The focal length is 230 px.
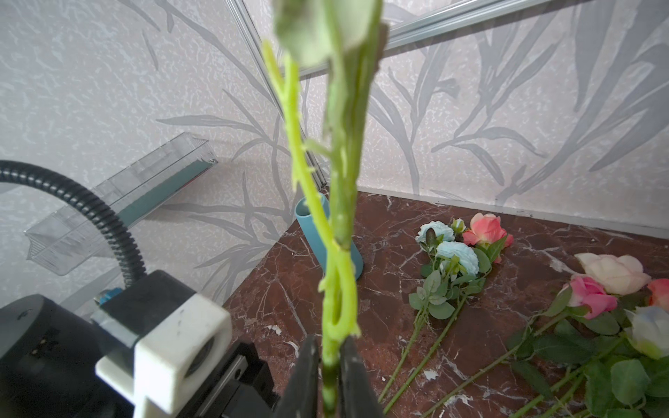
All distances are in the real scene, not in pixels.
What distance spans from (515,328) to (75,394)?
53.0cm

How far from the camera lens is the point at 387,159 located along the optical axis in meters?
0.698

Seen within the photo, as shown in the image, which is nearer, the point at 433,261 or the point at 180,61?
the point at 433,261

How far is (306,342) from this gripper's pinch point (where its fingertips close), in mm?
11

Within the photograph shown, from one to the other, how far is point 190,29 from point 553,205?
92.2 centimetres

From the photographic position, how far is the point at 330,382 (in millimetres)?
77

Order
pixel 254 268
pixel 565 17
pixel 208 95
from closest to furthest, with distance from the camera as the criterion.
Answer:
pixel 565 17
pixel 208 95
pixel 254 268

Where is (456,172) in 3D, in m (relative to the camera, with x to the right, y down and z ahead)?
(0.329, -0.091, 0.591)

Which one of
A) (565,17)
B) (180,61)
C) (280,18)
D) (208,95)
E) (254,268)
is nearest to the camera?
(280,18)

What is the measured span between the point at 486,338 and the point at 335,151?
47.6cm

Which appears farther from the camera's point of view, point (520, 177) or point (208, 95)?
point (208, 95)

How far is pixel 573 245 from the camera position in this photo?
1.432 feet

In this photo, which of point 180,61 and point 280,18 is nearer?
point 280,18

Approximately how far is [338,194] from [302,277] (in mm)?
602

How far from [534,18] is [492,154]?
0.229 metres

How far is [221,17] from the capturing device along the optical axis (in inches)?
24.65

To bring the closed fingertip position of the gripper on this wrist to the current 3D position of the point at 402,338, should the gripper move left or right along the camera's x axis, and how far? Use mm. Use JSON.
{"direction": "right", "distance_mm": 146}

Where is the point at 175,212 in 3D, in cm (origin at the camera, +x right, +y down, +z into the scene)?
(-40.2, 0.5, 62.8)

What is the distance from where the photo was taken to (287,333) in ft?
1.785

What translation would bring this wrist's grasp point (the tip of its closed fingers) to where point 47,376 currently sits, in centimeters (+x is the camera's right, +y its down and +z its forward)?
(-14.7, 3.2, 3.0)

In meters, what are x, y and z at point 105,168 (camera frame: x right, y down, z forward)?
(-0.485, -0.087, 0.517)

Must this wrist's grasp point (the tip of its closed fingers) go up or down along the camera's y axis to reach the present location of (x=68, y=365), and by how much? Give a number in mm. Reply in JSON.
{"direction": "down", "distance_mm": 31}

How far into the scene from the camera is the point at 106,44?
486 mm

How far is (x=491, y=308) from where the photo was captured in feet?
1.384

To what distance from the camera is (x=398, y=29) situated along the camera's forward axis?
434 millimetres

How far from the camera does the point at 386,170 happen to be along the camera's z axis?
2.387 ft

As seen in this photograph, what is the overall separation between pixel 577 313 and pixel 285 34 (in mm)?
496
